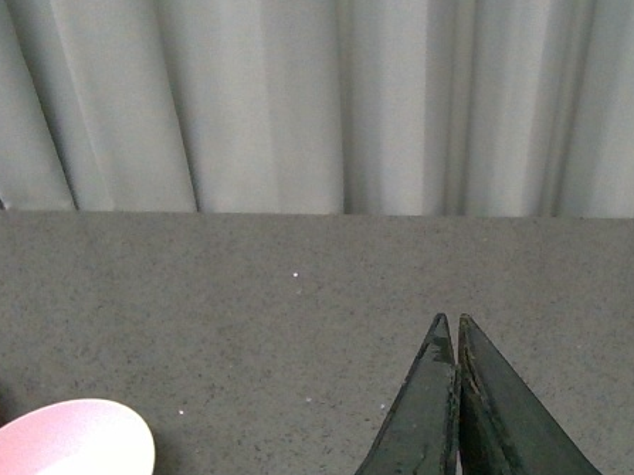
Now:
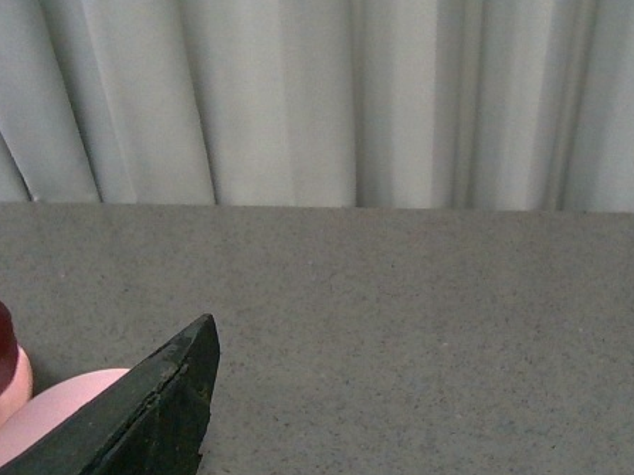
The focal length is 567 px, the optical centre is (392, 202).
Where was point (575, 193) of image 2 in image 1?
[571, 198]
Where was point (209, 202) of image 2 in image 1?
[190, 209]
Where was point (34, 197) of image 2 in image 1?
[5, 205]
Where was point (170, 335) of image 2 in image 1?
[146, 355]
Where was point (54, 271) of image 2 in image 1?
[24, 286]
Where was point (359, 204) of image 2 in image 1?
[347, 211]
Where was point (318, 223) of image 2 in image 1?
[304, 231]
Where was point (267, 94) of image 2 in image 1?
[249, 97]
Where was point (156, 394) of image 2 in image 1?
on the gripper
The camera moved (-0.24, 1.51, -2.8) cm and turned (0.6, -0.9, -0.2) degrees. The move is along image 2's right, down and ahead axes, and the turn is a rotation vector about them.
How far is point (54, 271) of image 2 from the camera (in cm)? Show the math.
Match in image 1: (24, 286)
Lens distortion: small
Without the rotation = (24, 286) rotated by (-0.6, 0.9, 0.2) degrees = (36, 290)
Disparity in y = 290 - 271 = 19 px
Pixels from centre = 290 - 202 = 88 px
Depth = (focal length * move down - pixels from centre * move ahead) / disparity = (567 * 1.51 - 88 * (-2.8)) / 19 = (856.17 - (-246.4)) / 19 = 1102.57 / 19 = 58.0 cm
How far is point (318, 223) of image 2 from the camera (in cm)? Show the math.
Match in image 1: (304, 231)
Lens distortion: small
Without the rotation = (304, 231) rotated by (-0.6, 0.9, 0.2) degrees = (313, 237)
Disparity in y = 237 - 223 = 14 px
Pixels from centre = 237 - 202 = 35 px
Depth = (focal length * move down - pixels from centre * move ahead) / disparity = (567 * 1.51 - 35 * (-2.8)) / 14 = (856.17 - (-98)) / 14 = 954.17 / 14 = 68.2 cm
